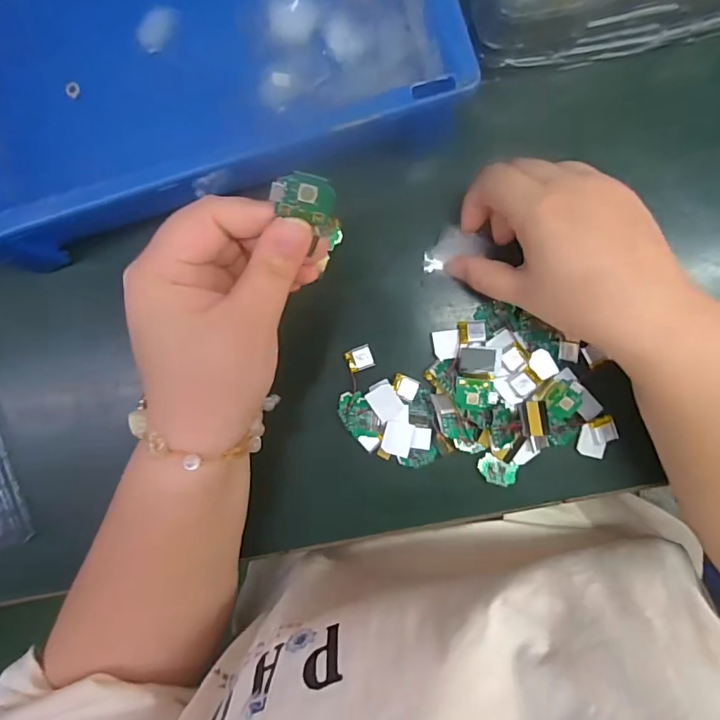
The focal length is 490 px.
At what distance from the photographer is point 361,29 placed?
0.995ft

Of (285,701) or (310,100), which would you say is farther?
(310,100)

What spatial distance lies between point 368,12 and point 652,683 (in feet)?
1.216

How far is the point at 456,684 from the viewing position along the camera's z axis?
0.190 m

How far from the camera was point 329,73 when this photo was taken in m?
0.303

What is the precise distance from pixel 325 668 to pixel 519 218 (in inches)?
9.04

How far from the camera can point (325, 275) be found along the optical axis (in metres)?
0.329

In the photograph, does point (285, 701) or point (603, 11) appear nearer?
point (285, 701)

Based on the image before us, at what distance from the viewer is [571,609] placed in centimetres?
21.9

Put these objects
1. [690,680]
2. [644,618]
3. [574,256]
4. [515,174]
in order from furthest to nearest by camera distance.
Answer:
[515,174]
[574,256]
[644,618]
[690,680]

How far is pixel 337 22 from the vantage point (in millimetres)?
304

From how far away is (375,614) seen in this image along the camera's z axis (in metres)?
0.230

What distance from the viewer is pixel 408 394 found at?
317 mm

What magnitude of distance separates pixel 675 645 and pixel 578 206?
7.88 inches

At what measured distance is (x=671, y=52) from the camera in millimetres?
320

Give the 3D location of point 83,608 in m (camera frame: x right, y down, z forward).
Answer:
(-0.150, 0.134, 0.265)

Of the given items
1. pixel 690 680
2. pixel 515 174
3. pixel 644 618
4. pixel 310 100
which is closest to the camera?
pixel 690 680

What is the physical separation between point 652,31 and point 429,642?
35.1 centimetres

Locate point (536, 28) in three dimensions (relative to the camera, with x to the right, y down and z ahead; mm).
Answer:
(98, -185, 273)

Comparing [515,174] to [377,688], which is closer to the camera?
[377,688]

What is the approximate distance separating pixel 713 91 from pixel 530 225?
0.199 metres

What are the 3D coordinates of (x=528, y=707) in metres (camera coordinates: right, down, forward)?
(0.066, 0.136, 0.192)

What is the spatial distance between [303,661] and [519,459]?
18.1cm
